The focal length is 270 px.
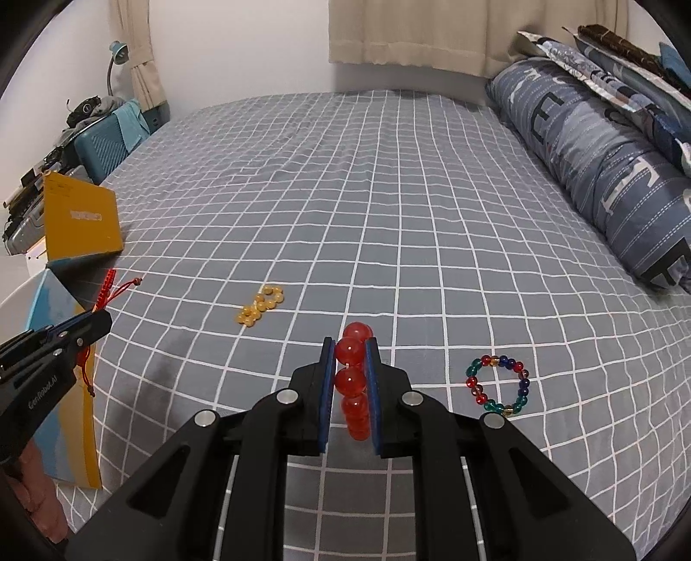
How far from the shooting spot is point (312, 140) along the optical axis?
612 mm

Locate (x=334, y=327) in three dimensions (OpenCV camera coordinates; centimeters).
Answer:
(-1.8, 4.5, 25.2)

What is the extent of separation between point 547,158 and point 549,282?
46.6 centimetres

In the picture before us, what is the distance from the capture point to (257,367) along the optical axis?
0.220 metres

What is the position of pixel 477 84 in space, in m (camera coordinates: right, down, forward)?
(0.478, -0.756, 0.732)

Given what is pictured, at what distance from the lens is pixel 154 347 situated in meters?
0.227

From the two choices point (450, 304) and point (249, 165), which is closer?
point (450, 304)

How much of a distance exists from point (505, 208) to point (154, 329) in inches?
22.23

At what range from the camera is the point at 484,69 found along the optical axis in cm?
58.3

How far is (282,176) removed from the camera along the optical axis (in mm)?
488

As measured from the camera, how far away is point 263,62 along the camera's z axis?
74.4cm

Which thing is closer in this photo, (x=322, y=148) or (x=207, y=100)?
(x=322, y=148)

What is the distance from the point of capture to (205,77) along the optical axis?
76.5 cm

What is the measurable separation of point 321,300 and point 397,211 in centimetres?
20.5

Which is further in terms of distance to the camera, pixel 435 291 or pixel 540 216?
pixel 540 216

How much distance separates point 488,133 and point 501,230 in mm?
497

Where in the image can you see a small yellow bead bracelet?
[259, 307]

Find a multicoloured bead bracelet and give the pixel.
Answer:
[497, 385]

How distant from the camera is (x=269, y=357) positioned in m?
0.228
